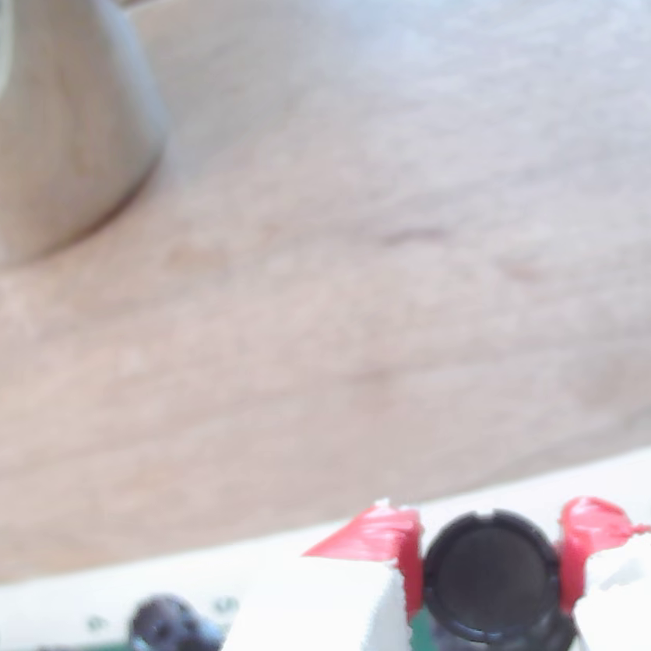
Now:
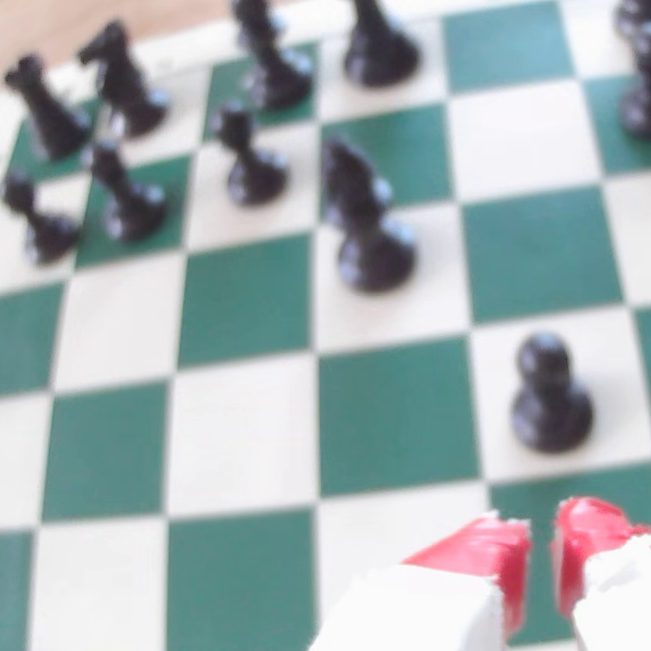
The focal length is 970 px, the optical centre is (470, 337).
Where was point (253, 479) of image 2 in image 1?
out of view
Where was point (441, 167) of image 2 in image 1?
out of view
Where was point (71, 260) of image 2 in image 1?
out of view
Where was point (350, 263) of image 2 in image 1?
out of view
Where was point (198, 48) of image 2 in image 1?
[25, 615]
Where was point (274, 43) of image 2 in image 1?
out of view
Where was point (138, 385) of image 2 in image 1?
out of view
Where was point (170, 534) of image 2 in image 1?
out of view
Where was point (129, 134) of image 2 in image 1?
out of view
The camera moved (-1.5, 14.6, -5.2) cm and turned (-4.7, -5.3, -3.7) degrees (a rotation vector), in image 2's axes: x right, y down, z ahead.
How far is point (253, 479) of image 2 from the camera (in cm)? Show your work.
Match in image 1: out of view, so can't triangulate
Estimated depth ≈ 21.1 cm
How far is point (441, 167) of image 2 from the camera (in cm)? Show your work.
Match in image 1: out of view, so can't triangulate
Estimated depth ≈ 25.1 cm
